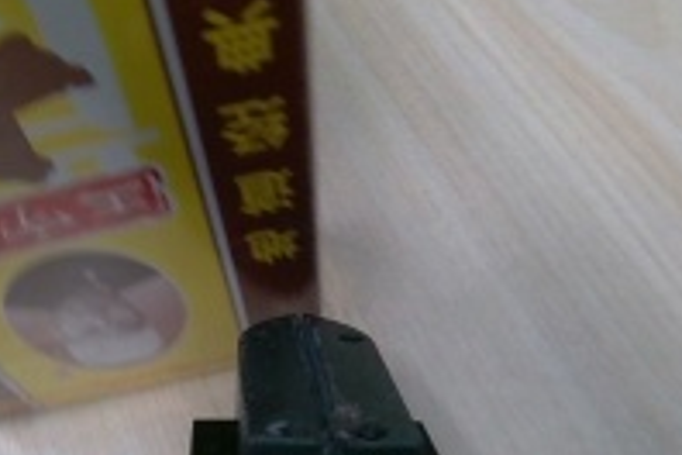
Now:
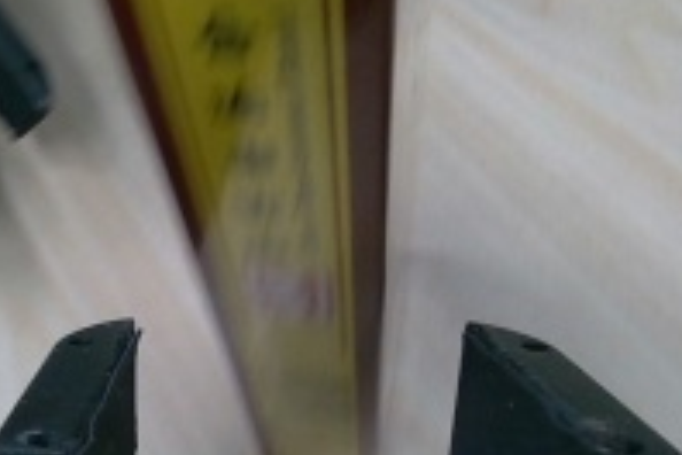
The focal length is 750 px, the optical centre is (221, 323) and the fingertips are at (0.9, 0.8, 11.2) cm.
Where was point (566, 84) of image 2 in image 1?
[543, 13]
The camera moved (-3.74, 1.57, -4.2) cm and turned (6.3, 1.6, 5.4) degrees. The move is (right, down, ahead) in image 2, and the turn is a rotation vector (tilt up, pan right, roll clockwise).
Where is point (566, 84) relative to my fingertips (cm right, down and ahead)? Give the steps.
Same point in image 1: (543, 13)
Lens distortion: small
Without the rotation = (543, 13) rotated by (-6.3, -1.6, -5.4) degrees = (481, 82)
Shift in x = 481 - 566 = -85 px
Pixels from centre = 481 - 221 = 260 px
Depth = (focal length × move right - pixels from centre × move ahead) / shift = (750 × (-3.74) - 260 × (-4.2)) / (-85) = (-2805 - (-1092)) / (-85) = -1713 / (-85) = 20.2 cm
Right of the camera = (x - centre x) × depth / focal length = (566 - 221) × 20.2 / 750 = 9.3 cm
Down from the camera = (y - centre y) × depth / focal length = (84 - 323) × 20.2 / 750 = -6.4 cm
From the fingertips = (right, down, depth) - fingertips = (9.3, -6.4, 20.2) - (0.9, 0.8, 11.2) = (8.4, -7.2, 9.0) cm
Would closing now pinch that exact spot? no
